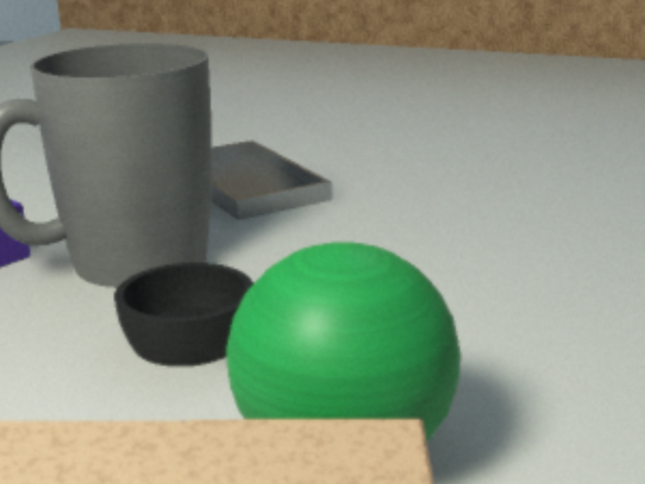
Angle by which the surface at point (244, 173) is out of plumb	90°
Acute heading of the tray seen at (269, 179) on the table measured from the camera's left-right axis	60°
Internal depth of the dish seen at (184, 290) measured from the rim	1.7 centimeters
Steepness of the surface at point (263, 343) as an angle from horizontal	63°
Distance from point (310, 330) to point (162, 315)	13.7 centimeters
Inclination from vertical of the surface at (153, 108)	1°
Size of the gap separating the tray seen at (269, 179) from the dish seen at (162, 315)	10.2 centimeters
